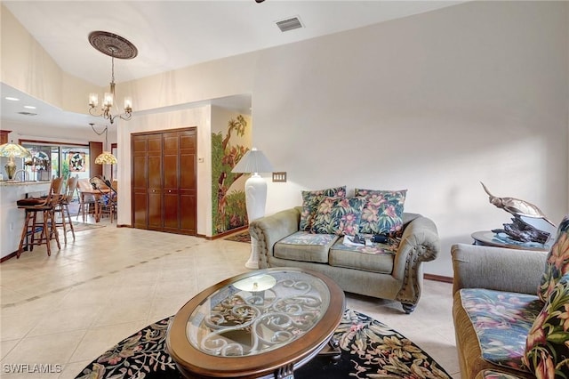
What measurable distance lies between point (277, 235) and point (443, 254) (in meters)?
1.91

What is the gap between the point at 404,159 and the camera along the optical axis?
130 inches

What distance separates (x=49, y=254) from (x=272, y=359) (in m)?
4.44

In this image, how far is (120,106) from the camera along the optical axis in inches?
221

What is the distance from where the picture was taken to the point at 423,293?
281 centimetres

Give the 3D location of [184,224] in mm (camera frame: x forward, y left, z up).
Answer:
(5312, 1932, -679)

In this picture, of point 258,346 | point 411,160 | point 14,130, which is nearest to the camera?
point 258,346

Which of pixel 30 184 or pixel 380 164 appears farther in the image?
pixel 30 184

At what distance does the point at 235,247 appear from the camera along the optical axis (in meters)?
4.49

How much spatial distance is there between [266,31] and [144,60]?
2367 mm

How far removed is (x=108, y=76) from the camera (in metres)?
5.43

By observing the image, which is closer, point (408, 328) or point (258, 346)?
point (258, 346)

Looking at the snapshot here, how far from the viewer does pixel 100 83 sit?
18.7 feet

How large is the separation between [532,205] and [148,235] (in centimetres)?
559

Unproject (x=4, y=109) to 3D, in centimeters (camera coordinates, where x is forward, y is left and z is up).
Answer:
(535, 544, 155)

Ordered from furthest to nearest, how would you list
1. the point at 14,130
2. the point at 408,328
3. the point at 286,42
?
the point at 14,130 → the point at 286,42 → the point at 408,328

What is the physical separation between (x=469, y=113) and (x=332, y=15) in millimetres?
1982

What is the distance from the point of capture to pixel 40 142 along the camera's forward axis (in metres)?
7.46

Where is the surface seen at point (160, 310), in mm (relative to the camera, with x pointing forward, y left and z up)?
(2432, 1097, -1073)

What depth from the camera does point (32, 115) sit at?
5.91 meters

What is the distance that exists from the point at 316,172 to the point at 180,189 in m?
2.90

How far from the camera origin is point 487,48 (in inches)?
114

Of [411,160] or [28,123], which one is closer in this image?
[411,160]
